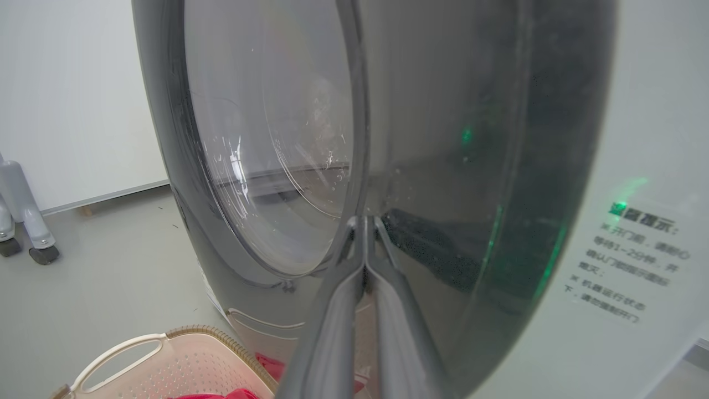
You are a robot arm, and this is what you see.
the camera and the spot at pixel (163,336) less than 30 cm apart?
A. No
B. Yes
A

